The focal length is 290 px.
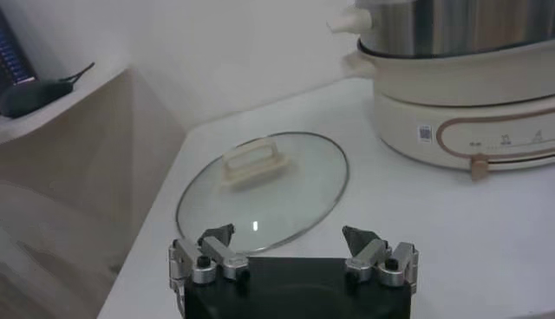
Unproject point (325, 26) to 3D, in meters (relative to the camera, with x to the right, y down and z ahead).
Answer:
(0.104, -0.299, 0.631)

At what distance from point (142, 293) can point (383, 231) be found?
0.293 metres

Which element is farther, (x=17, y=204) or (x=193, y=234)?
(x=17, y=204)

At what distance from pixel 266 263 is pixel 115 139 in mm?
737

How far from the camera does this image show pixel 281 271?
152mm

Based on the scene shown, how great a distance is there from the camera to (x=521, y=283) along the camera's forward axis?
0.233 metres

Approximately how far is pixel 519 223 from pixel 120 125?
80.4cm

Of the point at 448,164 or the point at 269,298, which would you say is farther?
the point at 448,164

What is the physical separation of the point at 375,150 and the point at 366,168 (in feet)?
0.145

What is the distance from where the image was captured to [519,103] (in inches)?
10.96

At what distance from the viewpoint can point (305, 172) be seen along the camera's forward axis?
1.435 ft

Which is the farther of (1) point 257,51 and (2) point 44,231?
(2) point 44,231

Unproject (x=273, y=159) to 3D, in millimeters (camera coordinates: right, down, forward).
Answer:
(-8, -3, 429)

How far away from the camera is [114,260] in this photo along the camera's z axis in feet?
3.275

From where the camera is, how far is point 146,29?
0.618 metres

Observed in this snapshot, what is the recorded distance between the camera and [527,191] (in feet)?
0.976

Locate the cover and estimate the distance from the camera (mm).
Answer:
(264,187), 434 mm

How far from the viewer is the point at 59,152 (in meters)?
0.758
